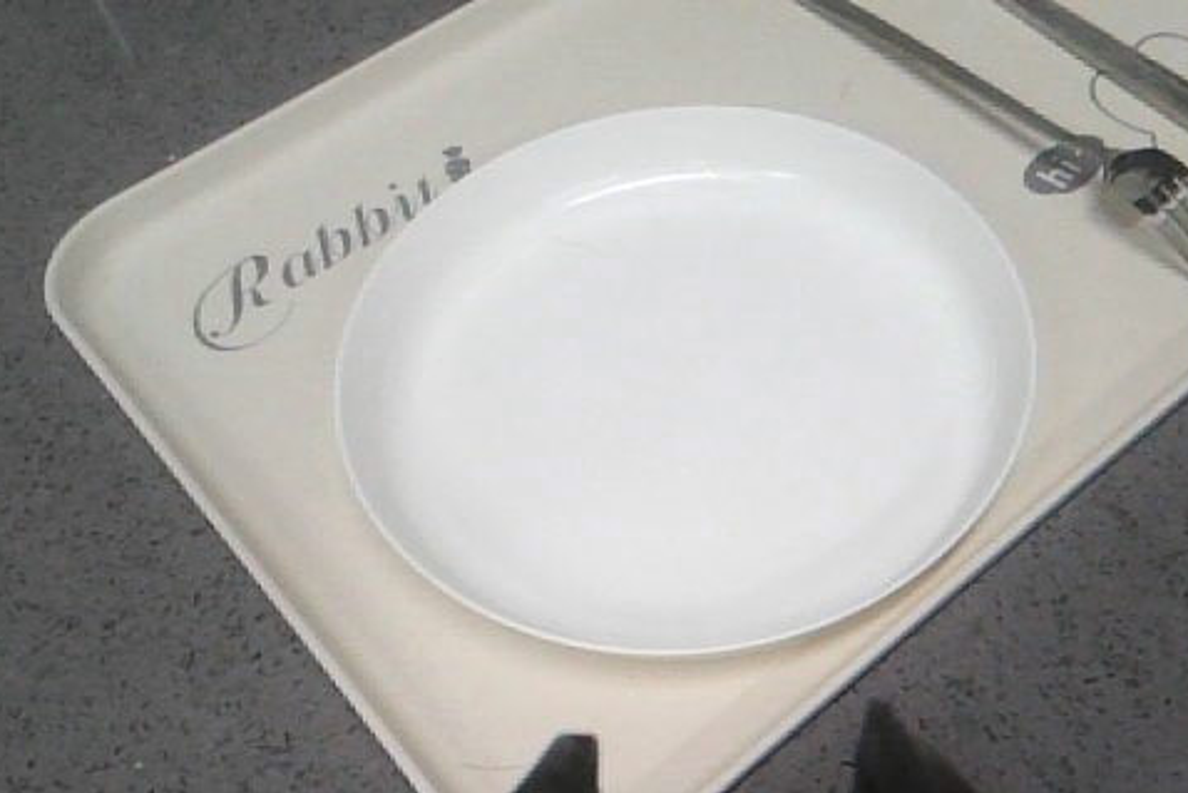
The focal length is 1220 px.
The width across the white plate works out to 7.2 in.
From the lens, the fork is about 13.8 in away.
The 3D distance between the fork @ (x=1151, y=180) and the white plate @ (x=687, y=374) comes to 5.7 in.
